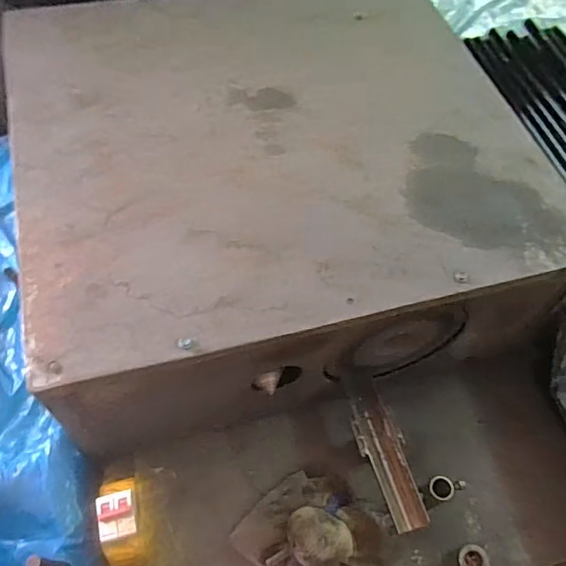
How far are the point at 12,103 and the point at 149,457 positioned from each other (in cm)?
42.1

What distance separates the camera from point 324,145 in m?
0.562

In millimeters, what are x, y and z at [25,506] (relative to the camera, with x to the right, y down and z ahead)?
(-257, 224, 479)

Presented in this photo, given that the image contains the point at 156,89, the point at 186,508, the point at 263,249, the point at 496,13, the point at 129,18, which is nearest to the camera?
the point at 263,249

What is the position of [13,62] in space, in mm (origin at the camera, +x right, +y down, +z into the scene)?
(-309, -247, 607)

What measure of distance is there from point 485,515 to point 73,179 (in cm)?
59.2

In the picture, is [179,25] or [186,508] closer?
[186,508]

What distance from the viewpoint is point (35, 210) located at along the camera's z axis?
0.494 meters

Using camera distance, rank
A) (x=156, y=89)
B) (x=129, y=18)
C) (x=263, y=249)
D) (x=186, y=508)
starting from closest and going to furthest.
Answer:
1. (x=263, y=249)
2. (x=186, y=508)
3. (x=156, y=89)
4. (x=129, y=18)

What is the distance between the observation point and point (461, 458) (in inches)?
24.26

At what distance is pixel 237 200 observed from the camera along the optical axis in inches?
20.18

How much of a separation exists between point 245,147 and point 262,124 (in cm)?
4.2

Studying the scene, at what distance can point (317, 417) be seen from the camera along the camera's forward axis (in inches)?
24.16

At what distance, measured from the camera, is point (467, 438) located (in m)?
0.625

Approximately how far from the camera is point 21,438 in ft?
1.710

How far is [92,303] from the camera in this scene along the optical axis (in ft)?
1.467

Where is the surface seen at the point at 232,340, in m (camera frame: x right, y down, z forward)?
(-0.044, 0.052, 0.432)

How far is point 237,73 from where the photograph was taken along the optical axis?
63.1 cm

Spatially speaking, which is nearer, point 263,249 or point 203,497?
point 263,249

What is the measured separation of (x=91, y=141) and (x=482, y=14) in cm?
68.4

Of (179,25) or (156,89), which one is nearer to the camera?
(156,89)

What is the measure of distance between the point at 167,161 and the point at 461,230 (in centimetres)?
31.3

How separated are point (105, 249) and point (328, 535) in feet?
1.155
